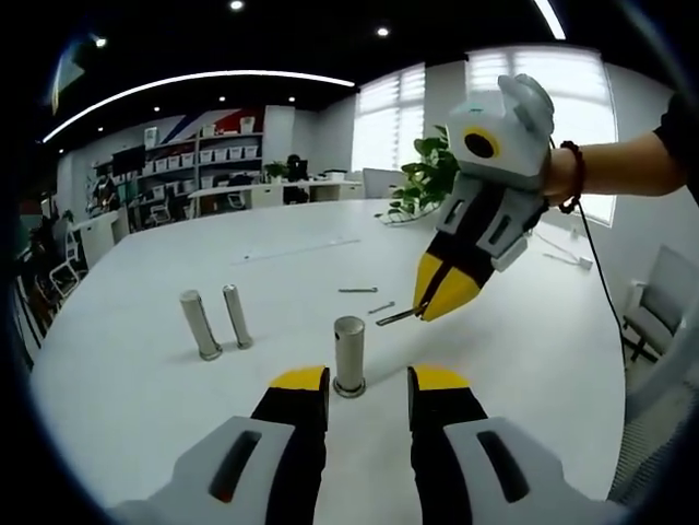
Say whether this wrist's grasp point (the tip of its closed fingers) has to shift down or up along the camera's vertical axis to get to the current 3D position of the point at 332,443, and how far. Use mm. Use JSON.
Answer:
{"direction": "down", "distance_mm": 58}

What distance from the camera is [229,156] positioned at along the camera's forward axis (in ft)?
12.971

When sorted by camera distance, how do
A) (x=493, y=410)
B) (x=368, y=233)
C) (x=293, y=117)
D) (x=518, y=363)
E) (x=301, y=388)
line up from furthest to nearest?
(x=293, y=117), (x=368, y=233), (x=518, y=363), (x=493, y=410), (x=301, y=388)

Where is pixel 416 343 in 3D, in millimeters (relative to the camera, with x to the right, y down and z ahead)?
(53, 78, 217)

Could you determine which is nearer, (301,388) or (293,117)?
(301,388)

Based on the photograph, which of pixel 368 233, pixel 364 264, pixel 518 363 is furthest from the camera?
pixel 368 233

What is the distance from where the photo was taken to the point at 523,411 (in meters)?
0.128

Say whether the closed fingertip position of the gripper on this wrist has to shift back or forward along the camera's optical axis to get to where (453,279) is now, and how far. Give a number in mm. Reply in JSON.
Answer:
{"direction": "forward", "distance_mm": 40}

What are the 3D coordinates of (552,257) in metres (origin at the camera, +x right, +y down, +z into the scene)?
(0.564, -0.024, 0.525)

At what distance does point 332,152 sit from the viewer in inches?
186.34

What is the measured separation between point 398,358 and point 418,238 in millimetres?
412

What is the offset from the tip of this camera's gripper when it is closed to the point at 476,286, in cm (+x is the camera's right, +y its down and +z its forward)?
(7.5, -4.4, 3.1)

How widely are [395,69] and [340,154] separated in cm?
221.3

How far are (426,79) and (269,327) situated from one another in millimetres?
3440

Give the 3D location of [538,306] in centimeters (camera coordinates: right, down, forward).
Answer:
(27.2, 6.4, 28.0)

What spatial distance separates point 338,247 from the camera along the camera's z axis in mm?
474

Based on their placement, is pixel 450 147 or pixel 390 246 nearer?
pixel 450 147

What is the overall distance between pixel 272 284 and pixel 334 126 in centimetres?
528.9

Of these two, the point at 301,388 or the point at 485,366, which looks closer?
the point at 301,388

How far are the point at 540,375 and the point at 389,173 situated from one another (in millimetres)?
1742

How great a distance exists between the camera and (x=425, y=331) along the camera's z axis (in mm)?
236

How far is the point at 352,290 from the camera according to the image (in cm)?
30.9

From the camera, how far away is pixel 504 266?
14.2 centimetres

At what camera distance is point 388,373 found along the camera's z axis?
7.13 inches

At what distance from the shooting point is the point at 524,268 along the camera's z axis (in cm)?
42.8

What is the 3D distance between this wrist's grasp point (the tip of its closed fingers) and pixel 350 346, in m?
0.027

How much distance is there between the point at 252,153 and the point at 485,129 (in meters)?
5.380
